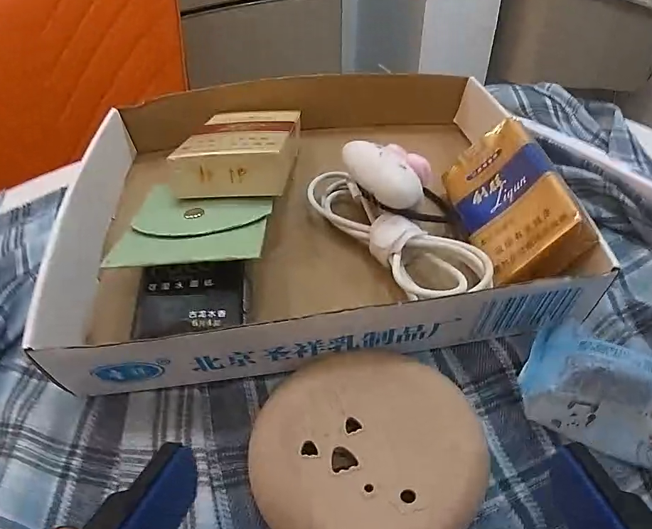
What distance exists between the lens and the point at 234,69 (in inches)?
35.28

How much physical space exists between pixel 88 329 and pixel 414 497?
6.29 inches

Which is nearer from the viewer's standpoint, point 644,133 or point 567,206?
point 567,206

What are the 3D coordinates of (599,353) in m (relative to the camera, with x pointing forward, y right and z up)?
(0.137, 0.101, -0.031)

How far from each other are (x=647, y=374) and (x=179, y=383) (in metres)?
0.180

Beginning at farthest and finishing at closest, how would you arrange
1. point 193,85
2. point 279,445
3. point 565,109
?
1. point 193,85
2. point 565,109
3. point 279,445

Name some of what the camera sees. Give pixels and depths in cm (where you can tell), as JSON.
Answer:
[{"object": "green pouch", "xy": [193, 233], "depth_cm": 18.4}, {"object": "coiled white cable", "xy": [410, 247]}, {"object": "cardboard box", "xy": [302, 351], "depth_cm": 15.8}, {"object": "gold pack", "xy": [520, 201], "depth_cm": 18.6}]

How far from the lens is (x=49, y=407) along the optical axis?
15.9cm

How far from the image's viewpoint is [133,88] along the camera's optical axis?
0.420 meters

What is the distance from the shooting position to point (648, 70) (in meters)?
1.291

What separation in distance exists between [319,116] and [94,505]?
0.840ft

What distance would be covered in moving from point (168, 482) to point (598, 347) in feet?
0.495

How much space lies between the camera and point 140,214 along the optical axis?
20.1cm

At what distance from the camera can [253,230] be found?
0.616 ft

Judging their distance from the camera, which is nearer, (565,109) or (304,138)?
(304,138)

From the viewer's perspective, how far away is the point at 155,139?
0.274 meters

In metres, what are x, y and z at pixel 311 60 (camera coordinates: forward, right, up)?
(0.943, -0.043, 0.478)

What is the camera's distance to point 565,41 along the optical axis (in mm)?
1128
